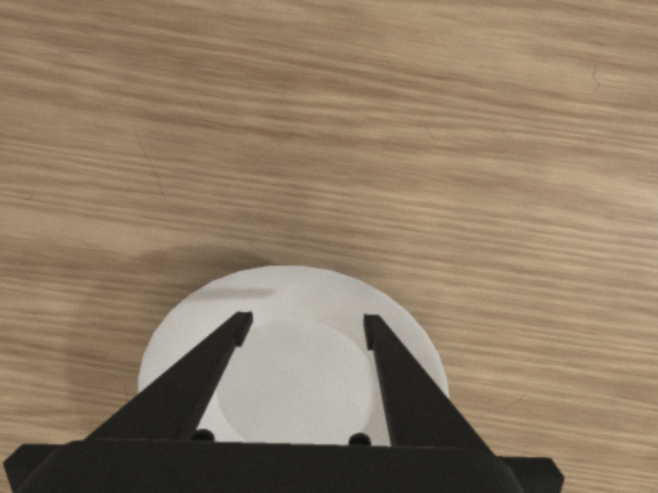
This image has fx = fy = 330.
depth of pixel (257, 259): 17.9 cm
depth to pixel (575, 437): 20.5 cm
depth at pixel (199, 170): 16.8 cm
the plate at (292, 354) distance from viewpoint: 18.9 cm
